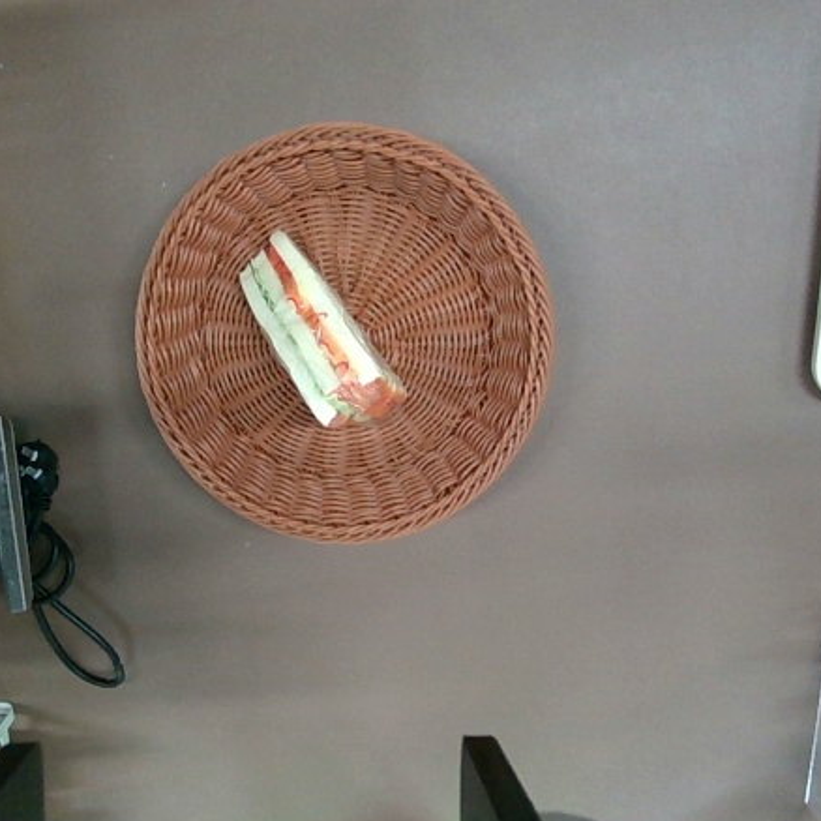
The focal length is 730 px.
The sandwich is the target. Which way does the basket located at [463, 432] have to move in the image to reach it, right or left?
Left.

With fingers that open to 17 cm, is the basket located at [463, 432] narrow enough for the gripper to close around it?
Nope.

